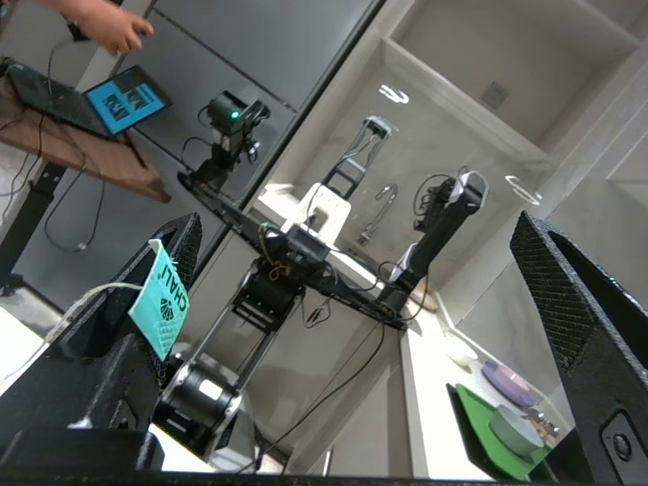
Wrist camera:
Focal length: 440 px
- So how far away from us is the spot at pixel (x=290, y=194) in this picture in feet? Roughly is fine. Just the number.
= 6
- Which is nearer to the camera, would you say: the spot at pixel (x=158, y=215) or the spot at pixel (x=337, y=213)?
= spot at pixel (x=337, y=213)
- At what distance from the camera does the spot at pixel (x=231, y=264) appear in feet? Roughly is fine. Just the number.
= 5
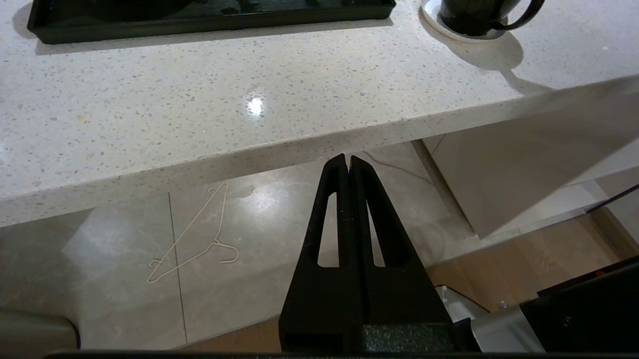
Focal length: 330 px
- So how far away from us is the spot at pixel (x=118, y=276) in this picture in feet? Roughly is fine. Just the number.
= 3
- Which is nearer to the camera, would you say: the spot at pixel (x=80, y=191) or the spot at pixel (x=554, y=72)?
= spot at pixel (x=80, y=191)
- At what distance from the camera does the spot at pixel (x=192, y=46) appear in feet? Roughly is fine. Just the number.
= 1
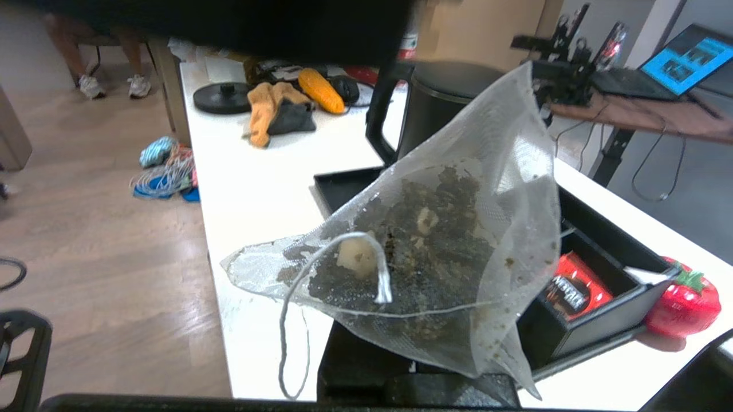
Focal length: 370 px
- So how far away from us is the spot at pixel (x=129, y=357) in this picture in feet? Roughly is fine. Just the number.
= 4
- Which is nearer to the camera, would you say: the spot at pixel (x=43, y=224) or the spot at pixel (x=117, y=86)?
= spot at pixel (x=43, y=224)
- At what distance from the camera does the spot at pixel (x=176, y=357) appear in feet? Roughly is fine. Just the number.
= 4
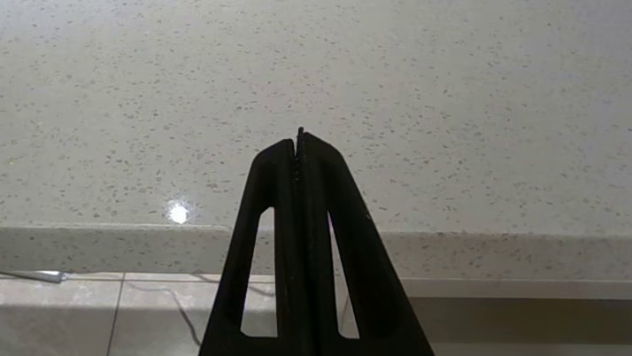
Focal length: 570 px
- Which is nearer to the camera, would you say: the spot at pixel (x=97, y=39) or the spot at pixel (x=557, y=19)?
= spot at pixel (x=97, y=39)
